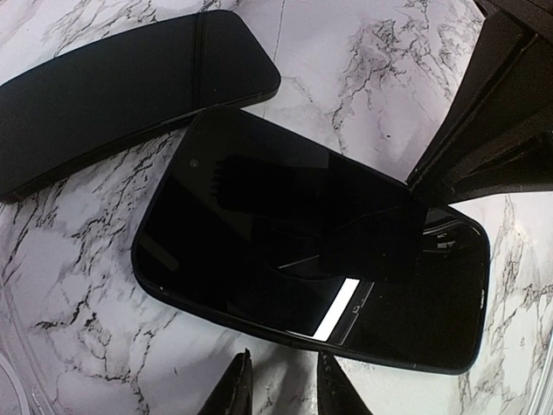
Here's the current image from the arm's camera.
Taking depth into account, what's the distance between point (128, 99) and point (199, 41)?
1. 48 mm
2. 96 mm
1
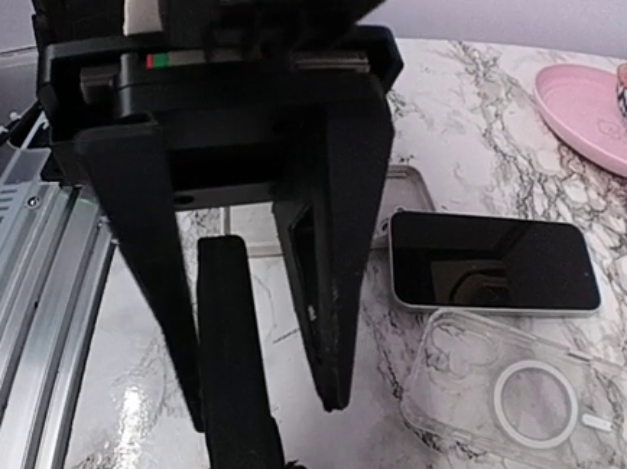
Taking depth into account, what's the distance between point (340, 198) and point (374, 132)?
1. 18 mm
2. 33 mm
1
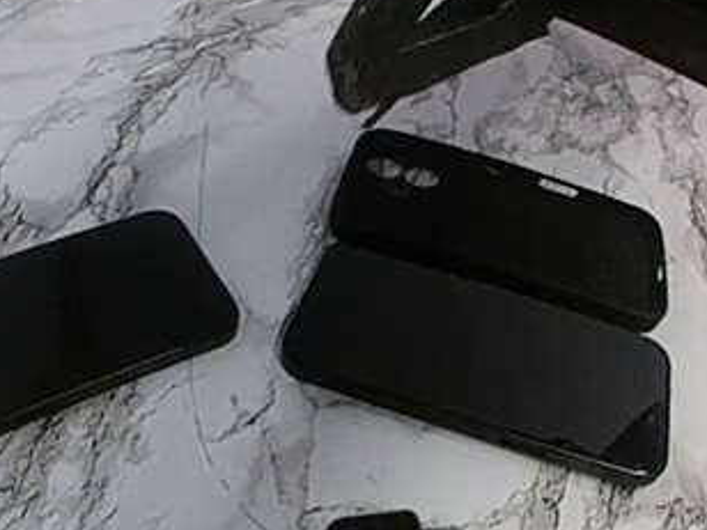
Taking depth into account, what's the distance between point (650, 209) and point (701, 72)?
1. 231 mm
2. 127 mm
1
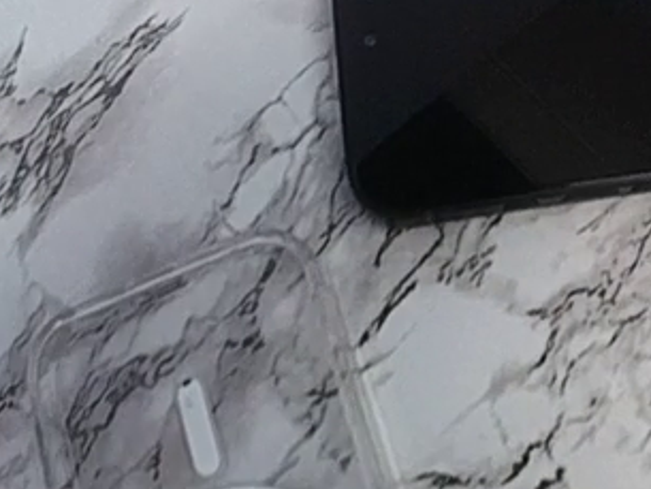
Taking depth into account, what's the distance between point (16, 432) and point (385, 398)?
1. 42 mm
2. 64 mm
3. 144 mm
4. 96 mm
4
